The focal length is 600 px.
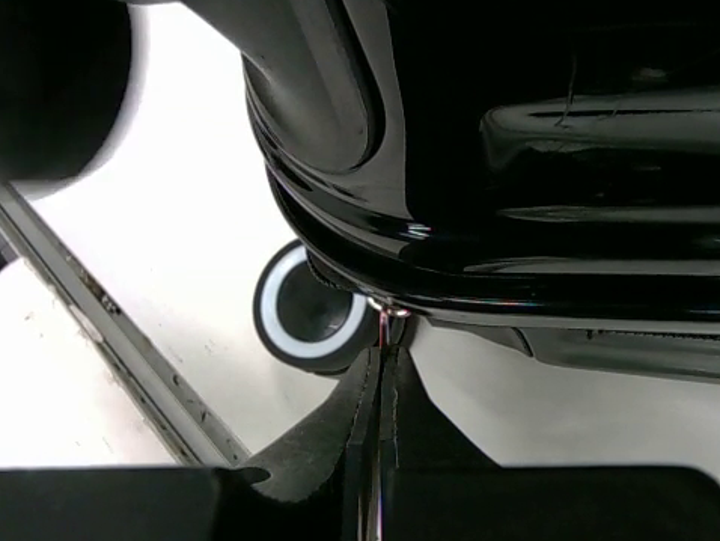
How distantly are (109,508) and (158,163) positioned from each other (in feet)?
1.226

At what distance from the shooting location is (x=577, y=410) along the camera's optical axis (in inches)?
8.70

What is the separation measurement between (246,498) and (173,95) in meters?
0.406

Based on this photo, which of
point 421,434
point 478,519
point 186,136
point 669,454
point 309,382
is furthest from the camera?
point 186,136

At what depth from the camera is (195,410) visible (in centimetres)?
29.1

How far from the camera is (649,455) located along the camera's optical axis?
20.4cm

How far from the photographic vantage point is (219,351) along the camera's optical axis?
0.300m

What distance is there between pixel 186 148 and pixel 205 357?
14.4 cm

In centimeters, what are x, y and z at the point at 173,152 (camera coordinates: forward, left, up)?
(38.0, 11.5, 7.3)

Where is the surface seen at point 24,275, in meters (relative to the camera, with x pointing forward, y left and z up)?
(0.379, 0.205, -0.003)

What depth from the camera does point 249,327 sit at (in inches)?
11.76

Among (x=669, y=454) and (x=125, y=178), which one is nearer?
(x=669, y=454)

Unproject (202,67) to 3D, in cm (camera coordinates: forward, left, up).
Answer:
(40.7, 10.4, 13.5)

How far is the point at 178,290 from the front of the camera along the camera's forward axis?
329 mm

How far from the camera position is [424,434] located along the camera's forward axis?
0.290 feet

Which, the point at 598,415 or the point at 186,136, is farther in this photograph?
the point at 186,136

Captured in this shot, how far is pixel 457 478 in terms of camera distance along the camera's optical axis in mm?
33

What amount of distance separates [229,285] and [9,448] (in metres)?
0.144

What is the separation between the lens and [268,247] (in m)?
0.316

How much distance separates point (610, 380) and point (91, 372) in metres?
0.259

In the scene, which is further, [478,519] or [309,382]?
[309,382]

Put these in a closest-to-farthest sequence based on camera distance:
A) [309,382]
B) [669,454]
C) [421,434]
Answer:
1. [421,434]
2. [669,454]
3. [309,382]

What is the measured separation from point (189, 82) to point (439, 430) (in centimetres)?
37.0
